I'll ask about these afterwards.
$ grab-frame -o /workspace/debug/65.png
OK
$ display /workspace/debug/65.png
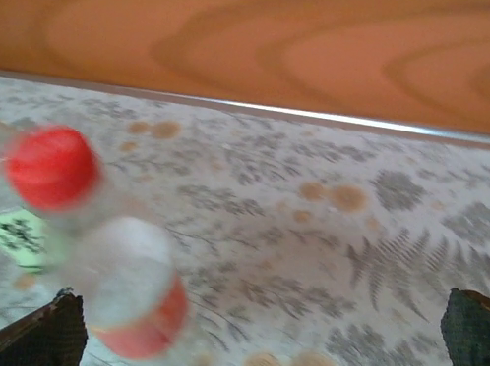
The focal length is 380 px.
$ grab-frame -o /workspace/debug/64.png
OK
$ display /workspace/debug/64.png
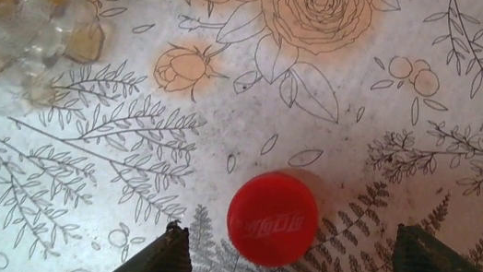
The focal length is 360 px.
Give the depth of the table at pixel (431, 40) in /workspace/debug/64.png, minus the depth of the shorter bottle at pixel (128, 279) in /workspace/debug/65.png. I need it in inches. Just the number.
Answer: -1.7
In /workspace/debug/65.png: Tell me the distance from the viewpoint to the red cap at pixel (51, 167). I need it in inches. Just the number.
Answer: 5.3
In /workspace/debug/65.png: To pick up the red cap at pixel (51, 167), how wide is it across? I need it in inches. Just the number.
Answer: 1.2
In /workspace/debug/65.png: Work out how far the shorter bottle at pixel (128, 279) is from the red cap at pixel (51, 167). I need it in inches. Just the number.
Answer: 2.5
